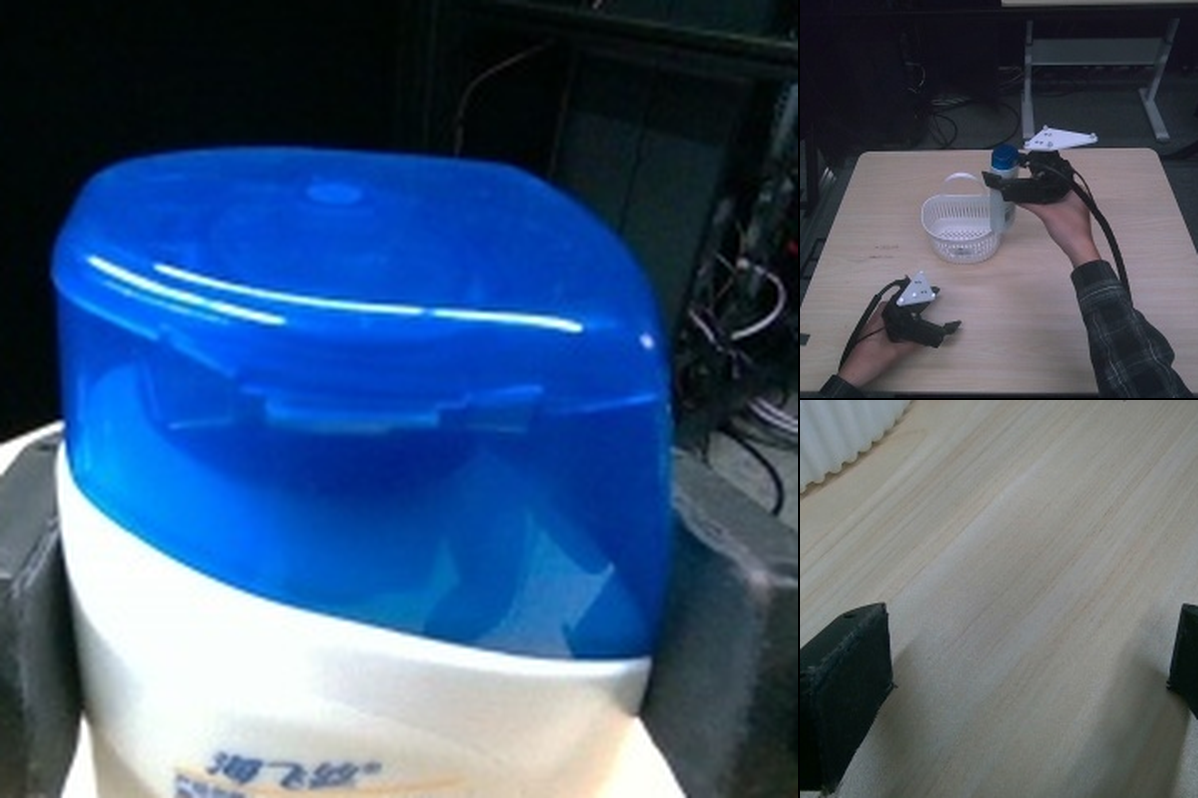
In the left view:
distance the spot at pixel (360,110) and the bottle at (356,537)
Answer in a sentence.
The distance is about 1.26 meters.
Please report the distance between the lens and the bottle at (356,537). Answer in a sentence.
Its depth is about 0.06 meters.
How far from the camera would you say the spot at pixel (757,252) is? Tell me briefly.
1.57 meters.
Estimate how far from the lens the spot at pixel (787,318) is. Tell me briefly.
Estimated at 1.62 meters.
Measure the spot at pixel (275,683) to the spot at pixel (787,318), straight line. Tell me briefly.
Looks like 1.71 meters.
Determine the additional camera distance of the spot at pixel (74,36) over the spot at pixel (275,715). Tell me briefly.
0.80 meters.
